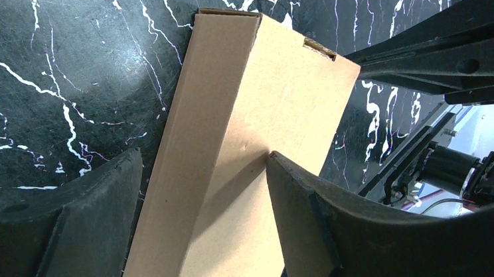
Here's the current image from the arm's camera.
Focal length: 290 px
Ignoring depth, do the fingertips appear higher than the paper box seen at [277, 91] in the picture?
No
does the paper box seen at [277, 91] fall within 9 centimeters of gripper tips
Yes
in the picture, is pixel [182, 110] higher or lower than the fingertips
Higher
